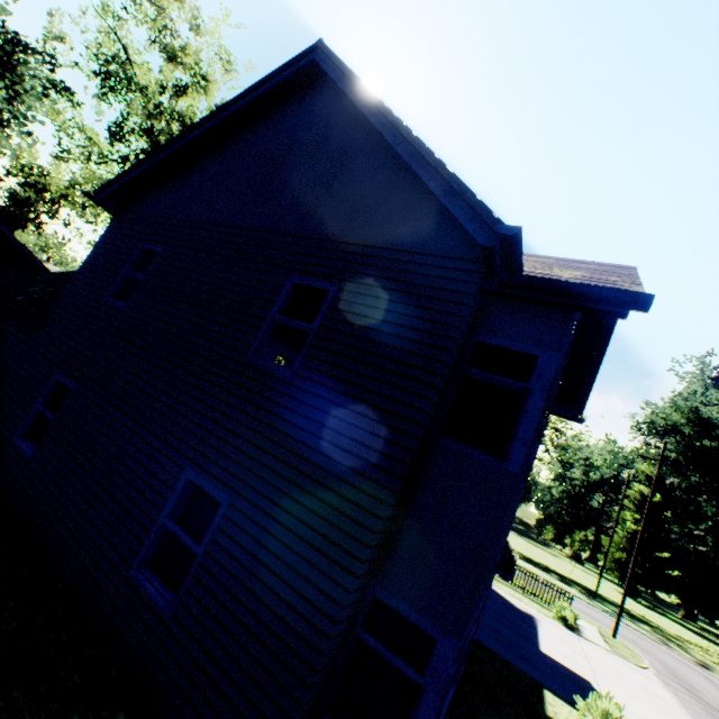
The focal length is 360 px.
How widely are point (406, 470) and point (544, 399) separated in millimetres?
1898

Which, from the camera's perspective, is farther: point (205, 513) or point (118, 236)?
point (118, 236)

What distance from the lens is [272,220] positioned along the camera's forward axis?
7012mm

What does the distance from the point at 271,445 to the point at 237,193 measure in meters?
5.77

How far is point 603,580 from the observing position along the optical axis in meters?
65.0

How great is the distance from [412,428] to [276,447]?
6.42 feet

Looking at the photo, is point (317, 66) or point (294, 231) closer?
point (294, 231)

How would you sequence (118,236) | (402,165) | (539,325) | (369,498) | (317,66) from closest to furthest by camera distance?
(369,498), (539,325), (402,165), (317,66), (118,236)

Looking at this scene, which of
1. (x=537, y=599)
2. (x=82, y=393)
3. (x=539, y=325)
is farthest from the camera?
(x=537, y=599)

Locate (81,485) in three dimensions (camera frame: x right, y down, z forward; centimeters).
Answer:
(-489, 222, 632)

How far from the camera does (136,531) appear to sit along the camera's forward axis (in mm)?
5441

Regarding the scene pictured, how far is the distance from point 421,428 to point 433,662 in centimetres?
247

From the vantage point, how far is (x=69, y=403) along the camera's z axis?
291 inches

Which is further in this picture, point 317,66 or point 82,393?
point 317,66

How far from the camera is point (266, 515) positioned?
4695 millimetres

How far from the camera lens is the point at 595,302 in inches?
158

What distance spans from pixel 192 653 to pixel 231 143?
10.00m

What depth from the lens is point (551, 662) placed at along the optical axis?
12422 millimetres

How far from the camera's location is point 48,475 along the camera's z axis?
678cm

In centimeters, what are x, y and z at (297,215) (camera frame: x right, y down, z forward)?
(-117, -272, 677)

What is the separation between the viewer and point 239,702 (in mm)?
3969

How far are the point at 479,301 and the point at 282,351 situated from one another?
41.8ft

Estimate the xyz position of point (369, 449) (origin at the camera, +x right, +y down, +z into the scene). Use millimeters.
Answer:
(119, 1126, 4477)
